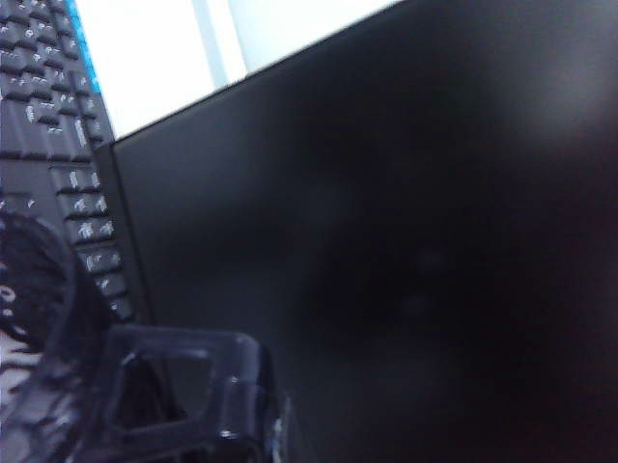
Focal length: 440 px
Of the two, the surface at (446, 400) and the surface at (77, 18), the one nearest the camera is the surface at (446, 400).
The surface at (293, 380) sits 22.9 centimetres from the camera.
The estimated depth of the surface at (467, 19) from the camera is 18.9 centimetres.
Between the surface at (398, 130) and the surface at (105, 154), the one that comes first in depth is the surface at (398, 130).
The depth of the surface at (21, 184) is 28.7 centimetres.
